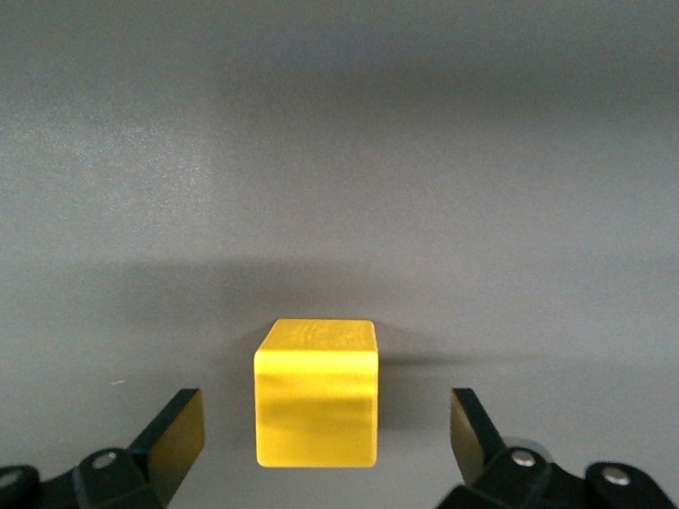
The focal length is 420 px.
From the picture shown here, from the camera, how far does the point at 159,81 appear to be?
8.00 inches

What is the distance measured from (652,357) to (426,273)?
125 mm

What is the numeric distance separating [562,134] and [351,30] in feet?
0.371

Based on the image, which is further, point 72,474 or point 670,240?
point 670,240

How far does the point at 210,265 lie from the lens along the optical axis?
0.213 meters

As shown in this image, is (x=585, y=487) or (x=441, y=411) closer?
(x=585, y=487)

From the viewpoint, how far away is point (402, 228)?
20.8cm

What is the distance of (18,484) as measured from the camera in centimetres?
9.9

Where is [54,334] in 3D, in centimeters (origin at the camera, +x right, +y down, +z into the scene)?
(-14.7, 4.1, 21.8)

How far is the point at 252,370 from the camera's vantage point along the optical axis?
0.218 meters

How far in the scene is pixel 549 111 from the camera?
0.201 meters

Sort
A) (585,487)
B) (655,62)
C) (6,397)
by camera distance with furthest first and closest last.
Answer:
(6,397)
(655,62)
(585,487)

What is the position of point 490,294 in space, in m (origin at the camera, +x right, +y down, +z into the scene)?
(0.076, 0.020, 0.211)

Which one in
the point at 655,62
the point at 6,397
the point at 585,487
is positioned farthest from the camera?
the point at 6,397

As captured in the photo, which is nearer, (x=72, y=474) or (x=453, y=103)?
(x=72, y=474)

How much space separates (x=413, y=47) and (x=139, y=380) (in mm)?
216

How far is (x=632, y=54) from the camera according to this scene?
0.197 meters

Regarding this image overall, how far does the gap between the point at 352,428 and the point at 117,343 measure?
133 millimetres

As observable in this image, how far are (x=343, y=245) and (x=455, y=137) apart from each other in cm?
7.5

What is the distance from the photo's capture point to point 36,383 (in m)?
0.221

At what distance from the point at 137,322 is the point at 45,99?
4.62 inches

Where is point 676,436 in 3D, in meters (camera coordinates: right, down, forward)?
(0.176, 0.095, 0.217)

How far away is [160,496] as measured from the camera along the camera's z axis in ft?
0.390
